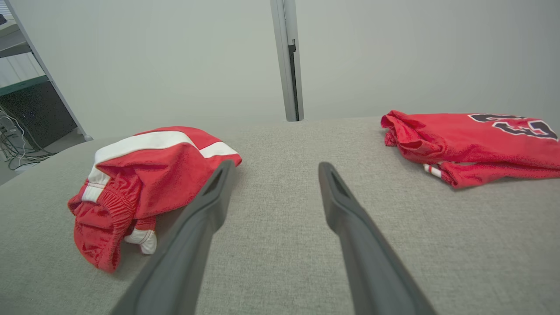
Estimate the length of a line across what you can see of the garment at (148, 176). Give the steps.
Physical size ≈ 19.2 cm
Opposite edges: (79, 249), (196, 128)
Size in the image = √((196 - 79)² + (249 - 128)²) = 168 px
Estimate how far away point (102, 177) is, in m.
0.202
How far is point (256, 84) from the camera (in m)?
0.726
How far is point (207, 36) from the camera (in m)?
0.670
